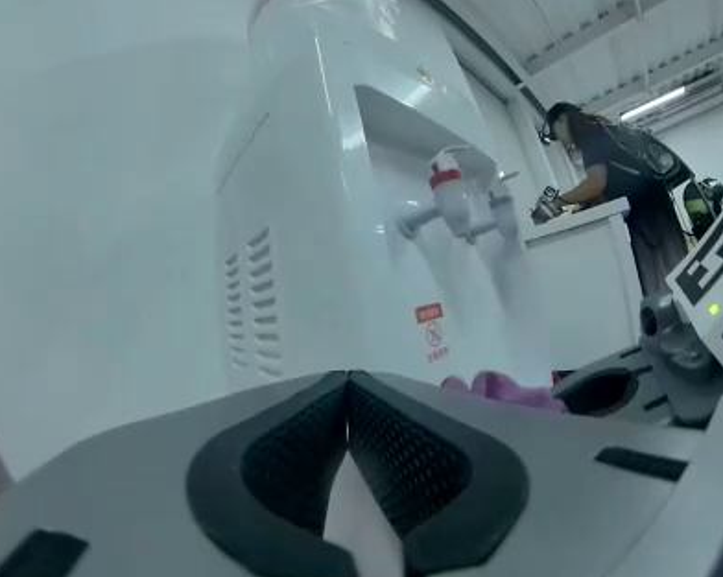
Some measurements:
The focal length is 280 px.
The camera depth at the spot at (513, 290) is 32.8 cm.
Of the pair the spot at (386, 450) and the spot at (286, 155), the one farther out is the spot at (286, 155).
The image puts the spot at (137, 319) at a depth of 35.2 cm.
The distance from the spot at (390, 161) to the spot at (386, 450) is 21.4 cm.
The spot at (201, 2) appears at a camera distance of 43.3 cm.
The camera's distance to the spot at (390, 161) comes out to 22.4 cm.
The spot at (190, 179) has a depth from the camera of 41.8 cm.
